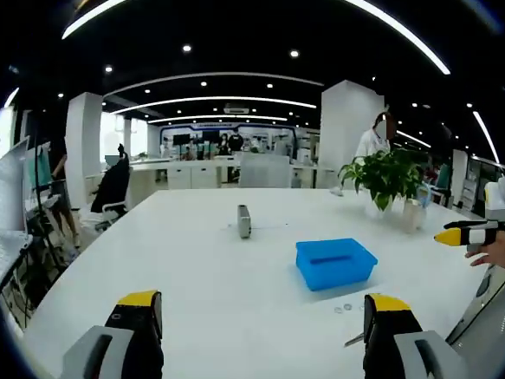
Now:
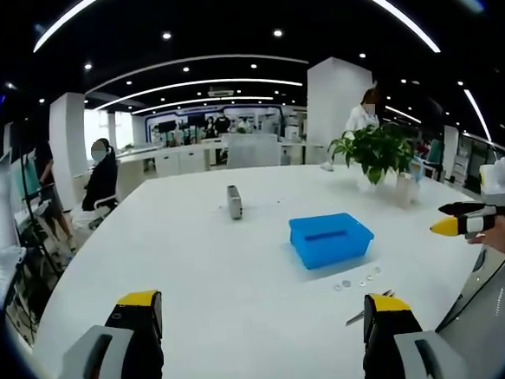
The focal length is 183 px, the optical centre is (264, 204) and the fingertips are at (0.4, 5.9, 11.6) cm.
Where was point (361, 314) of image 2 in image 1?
[360, 335]
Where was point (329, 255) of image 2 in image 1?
[333, 278]
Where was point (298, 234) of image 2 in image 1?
[304, 257]
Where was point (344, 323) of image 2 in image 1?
[343, 344]
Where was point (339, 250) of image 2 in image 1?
[343, 274]
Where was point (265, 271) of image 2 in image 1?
[270, 290]
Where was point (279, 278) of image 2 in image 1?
[283, 298]
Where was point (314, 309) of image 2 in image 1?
[315, 328]
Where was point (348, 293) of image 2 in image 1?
[349, 316]
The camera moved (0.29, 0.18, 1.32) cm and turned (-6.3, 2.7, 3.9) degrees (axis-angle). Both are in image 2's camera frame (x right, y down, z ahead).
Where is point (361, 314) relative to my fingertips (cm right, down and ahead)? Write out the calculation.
In image 1: (360, 335)
Lens distortion: too large to triangulate
Depth ≈ 22.9 cm
Right of the camera ≈ 15.9 cm
Down from the camera ≈ 17.8 cm
Offset = (right, down, depth) - fingertips = (15.9, 17.8, 22.9) - (0.4, 5.9, 11.6) = (15.5, 11.9, 11.3) cm
Between the fingers? no
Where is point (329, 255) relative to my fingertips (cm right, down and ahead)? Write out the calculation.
In image 1: (333, 278)
Lens distortion: too large to triangulate
Depth ≈ 33.0 cm
Right of the camera ≈ 12.7 cm
Down from the camera ≈ 9.8 cm
Offset = (right, down, depth) - fingertips = (12.7, 9.8, 33.0) - (0.4, 5.9, 11.6) = (12.3, 3.9, 21.4) cm
Between the fingers? no
